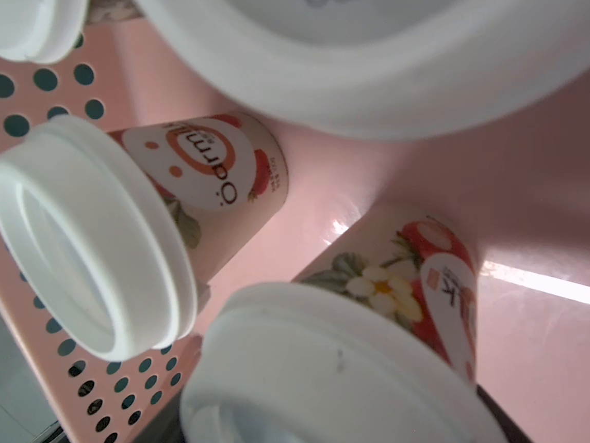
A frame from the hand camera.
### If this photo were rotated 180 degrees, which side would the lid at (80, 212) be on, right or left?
Right

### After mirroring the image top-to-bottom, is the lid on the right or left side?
Left

